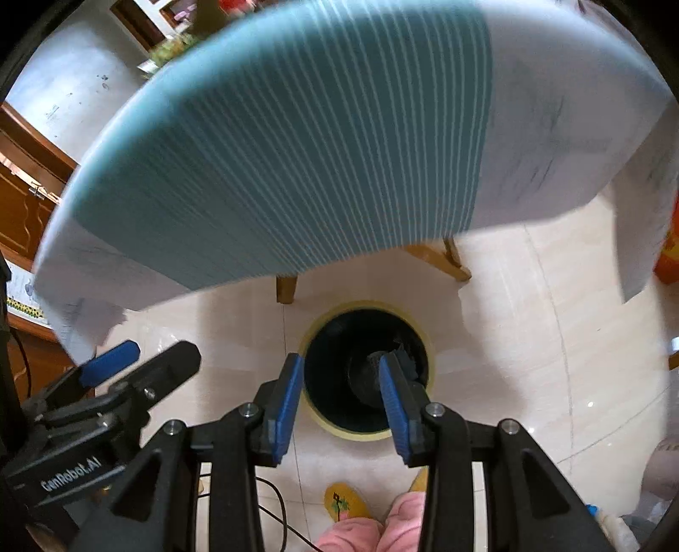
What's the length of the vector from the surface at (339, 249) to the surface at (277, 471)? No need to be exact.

Roughly 31 in.

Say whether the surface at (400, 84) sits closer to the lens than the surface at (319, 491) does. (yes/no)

Yes.

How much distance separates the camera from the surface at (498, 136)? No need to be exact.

Roughly 3 in.

